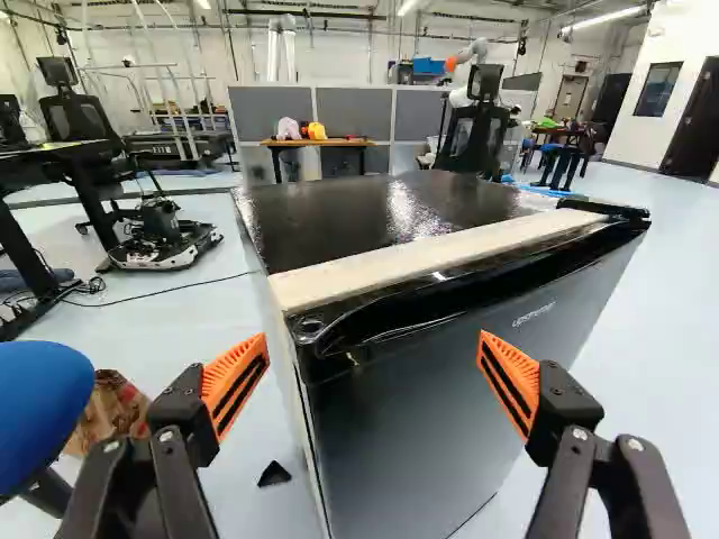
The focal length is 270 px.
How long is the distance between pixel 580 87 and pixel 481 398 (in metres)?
9.129

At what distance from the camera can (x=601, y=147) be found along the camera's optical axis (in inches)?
245.04

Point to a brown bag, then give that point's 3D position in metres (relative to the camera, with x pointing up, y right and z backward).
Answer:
[112, 413], at (-0.362, -0.697, -0.711)

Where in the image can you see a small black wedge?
[273,473]

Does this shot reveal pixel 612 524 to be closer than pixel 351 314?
Yes

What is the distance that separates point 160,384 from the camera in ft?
3.302

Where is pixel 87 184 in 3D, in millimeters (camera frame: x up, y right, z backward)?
(537, -1584, -1459)

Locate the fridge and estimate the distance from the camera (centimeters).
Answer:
(438,416), 27.2 centimeters

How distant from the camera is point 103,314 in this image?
53.24 inches

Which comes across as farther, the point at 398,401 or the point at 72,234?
the point at 72,234

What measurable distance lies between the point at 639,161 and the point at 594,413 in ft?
26.036

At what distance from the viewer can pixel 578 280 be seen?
280 mm

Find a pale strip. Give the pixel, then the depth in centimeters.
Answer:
(438,261), 22.4 centimeters

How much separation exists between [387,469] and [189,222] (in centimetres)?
231.9

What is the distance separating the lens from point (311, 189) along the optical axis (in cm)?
43.4

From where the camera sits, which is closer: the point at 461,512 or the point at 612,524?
the point at 612,524

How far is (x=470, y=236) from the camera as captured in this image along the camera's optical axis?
270mm

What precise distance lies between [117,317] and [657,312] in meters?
2.860

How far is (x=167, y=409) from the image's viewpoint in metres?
0.108

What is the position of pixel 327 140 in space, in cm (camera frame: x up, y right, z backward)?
(129.2, -39.5, -247.8)

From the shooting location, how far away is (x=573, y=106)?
21.410ft
